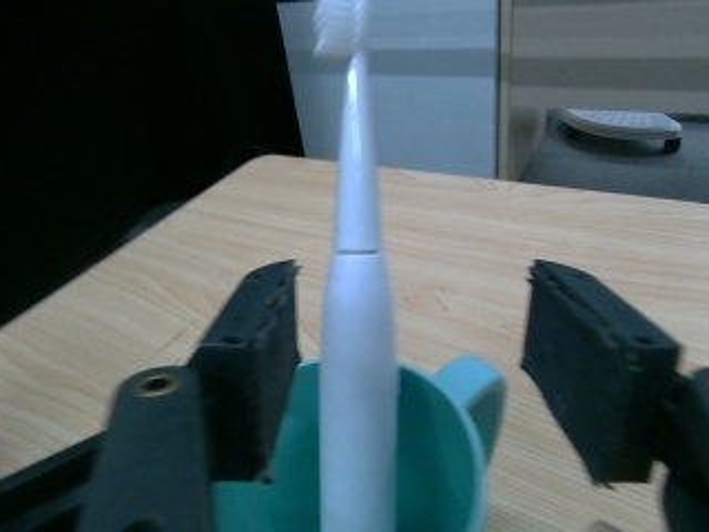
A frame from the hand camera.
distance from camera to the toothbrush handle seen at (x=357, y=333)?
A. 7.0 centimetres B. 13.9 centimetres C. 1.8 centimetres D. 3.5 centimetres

B. 13.9 centimetres

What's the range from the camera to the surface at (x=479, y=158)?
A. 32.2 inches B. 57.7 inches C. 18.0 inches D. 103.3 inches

B. 57.7 inches

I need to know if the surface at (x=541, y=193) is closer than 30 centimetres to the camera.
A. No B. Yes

A. No

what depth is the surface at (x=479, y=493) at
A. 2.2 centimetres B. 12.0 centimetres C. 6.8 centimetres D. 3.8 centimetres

B. 12.0 centimetres

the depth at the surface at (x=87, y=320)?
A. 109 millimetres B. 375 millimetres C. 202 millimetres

B. 375 millimetres

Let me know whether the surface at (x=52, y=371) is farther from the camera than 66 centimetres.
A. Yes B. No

B. No

